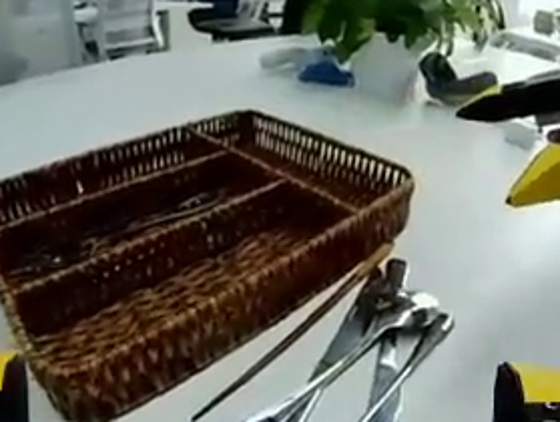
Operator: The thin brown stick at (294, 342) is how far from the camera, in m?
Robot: 0.277
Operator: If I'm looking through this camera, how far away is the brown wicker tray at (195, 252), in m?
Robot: 0.325
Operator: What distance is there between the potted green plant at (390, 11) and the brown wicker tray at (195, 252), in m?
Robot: 0.562
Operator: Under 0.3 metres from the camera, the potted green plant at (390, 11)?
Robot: No
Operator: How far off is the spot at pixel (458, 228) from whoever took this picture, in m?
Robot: 0.400
